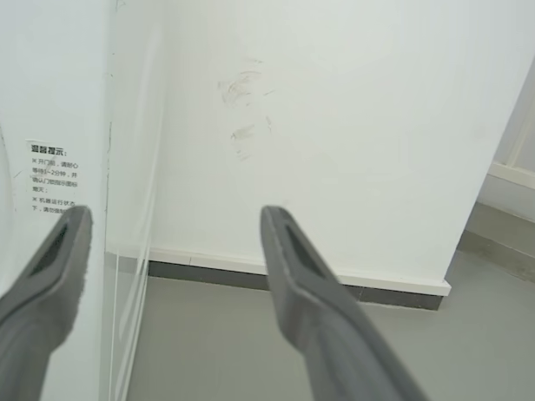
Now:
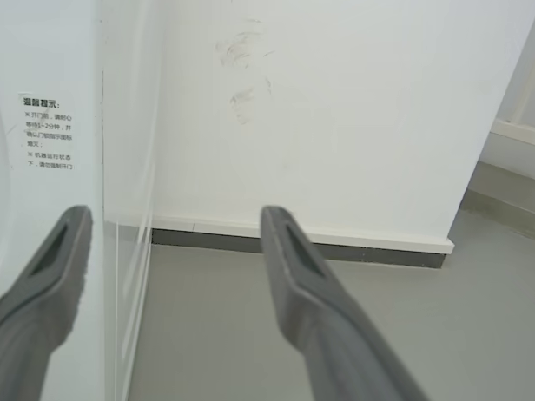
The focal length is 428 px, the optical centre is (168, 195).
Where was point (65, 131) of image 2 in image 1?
[71, 178]
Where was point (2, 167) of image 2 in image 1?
[5, 209]
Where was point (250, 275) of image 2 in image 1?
[249, 311]
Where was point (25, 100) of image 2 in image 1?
[33, 147]
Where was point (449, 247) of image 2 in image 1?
[446, 289]
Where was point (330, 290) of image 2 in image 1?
on the gripper
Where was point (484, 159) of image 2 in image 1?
[481, 200]
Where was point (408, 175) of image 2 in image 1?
[406, 216]
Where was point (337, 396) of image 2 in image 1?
on the gripper
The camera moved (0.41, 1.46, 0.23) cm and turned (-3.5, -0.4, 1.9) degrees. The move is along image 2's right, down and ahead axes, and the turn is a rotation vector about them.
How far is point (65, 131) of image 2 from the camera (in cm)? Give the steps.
Same point in image 1: (71, 178)
Lens distortion: small
With the camera's turn undone = (71, 178) rotated by (3.5, 0.4, -1.9) degrees = (73, 155)
Shift in y = 155 − 131 = 24 px
Pixels from centre = 155 − 195 = -40 px
Depth = (focal length × move down − pixels from centre × move ahead) ÷ shift = (428 × 1.46 − (-40) × 0.23) ÷ 24 = (624.88 − (-9.2)) ÷ 24 = 634.08 ÷ 24 = 26.4 cm
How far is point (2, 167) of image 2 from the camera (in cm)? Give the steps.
Same point in image 1: (5, 209)
Lens distortion: small
With the camera's turn undone = (5, 209) rotated by (3.5, 0.4, -1.9) degrees = (9, 188)
Shift in y = 188 − 167 = 21 px
Pixels from centre = 188 − 195 = -7 px
Depth = (focal length × move down − pixels from centre × move ahead) ÷ shift = (428 × 1.46 − (-7) × 0.23) ÷ 21 = (624.88 − (-1.61)) ÷ 21 = 626.49 ÷ 21 = 29.8 cm
